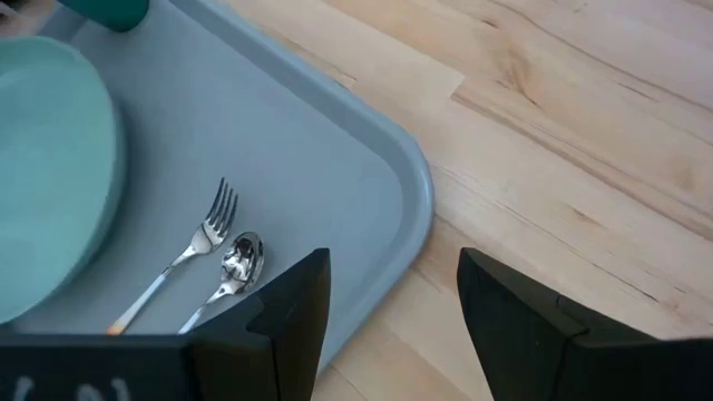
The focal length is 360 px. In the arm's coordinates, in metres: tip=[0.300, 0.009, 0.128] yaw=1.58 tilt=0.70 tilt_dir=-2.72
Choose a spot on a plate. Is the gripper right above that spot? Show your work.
Plate: at (60, 133)
Where the gripper would land: (445, 283)
Error right in the image ≈ -0.374 m
Error up in the image ≈ 0.154 m
Image right, in the arm's axes = (cos(yaw), sin(yaw)) = (cos(1.58), sin(1.58)) = (-0.009, 1.000)
Image up, in the arm's axes = (-sin(yaw), cos(yaw)) = (-1.000, -0.009)
Move = error right · image right + error up · image up = -0.374 · (-0.009, 1.000) + 0.154 · (-1.000, -0.009) = (-0.151, -0.375) m
Target = tip + move = (0.300, 0.009) + (-0.151, -0.375) = (0.149, -0.366) m
Distance to move = √((-0.151)² + (-0.375)²) = 0.404 m
Lined up (within 0.02 m)? 0.404 ≥ 0.02, so no
